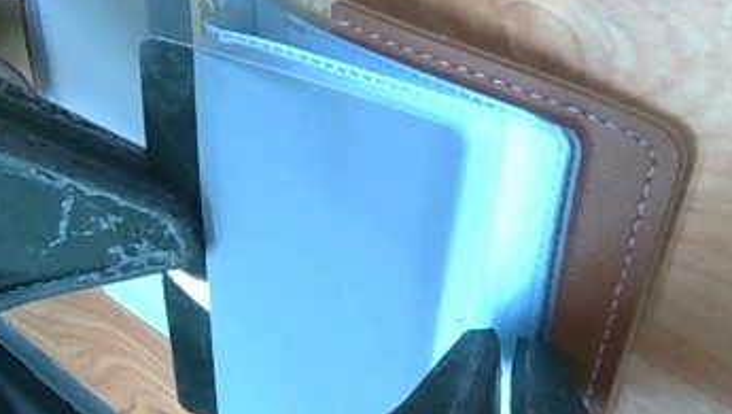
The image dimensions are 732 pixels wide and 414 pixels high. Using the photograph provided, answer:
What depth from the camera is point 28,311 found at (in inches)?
12.18

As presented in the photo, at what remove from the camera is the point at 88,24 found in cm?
19.3

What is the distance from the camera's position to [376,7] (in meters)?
0.148

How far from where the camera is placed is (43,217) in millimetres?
157

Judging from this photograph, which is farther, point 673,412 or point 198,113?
point 198,113

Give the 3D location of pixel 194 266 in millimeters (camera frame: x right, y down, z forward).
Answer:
(-30, 11, 172)

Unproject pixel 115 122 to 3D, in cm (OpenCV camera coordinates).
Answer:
(-4.9, -1.7, 19.8)

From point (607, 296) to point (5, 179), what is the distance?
0.094 metres

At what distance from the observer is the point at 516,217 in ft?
0.445

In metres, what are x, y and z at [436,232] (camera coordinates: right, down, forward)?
(0.012, 0.004, 0.145)

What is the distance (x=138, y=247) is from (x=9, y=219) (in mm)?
19

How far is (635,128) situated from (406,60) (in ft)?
0.124

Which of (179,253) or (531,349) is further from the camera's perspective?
(179,253)

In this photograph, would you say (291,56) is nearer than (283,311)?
Yes

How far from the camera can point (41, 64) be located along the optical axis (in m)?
0.213

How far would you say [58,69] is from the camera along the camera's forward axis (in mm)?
207

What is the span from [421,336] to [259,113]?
4.5 cm

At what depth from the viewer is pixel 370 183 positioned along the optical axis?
0.486 ft

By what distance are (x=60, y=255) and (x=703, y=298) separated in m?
0.104

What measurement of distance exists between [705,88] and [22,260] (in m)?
0.113

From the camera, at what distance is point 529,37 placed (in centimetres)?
12.9
